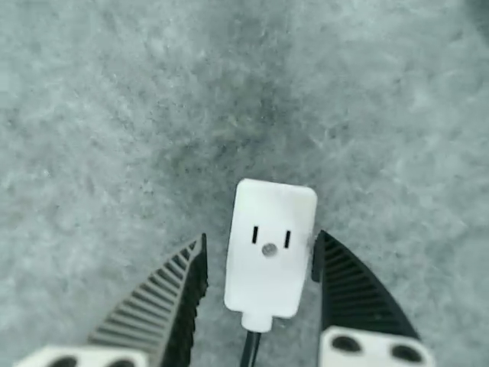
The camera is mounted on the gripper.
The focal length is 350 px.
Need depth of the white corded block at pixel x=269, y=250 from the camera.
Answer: About 12.5 cm.
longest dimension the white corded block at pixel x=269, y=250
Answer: About 5.6 cm.
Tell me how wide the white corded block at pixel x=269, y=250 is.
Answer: About 2.9 cm.
